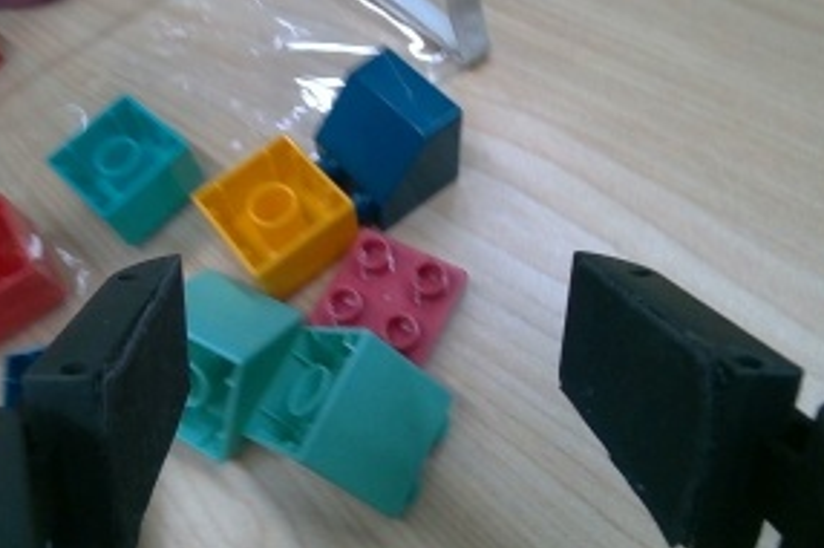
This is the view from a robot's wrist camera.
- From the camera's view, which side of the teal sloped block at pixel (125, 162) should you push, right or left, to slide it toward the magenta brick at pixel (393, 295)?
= left
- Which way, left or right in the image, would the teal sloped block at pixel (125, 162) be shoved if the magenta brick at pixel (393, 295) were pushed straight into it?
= left
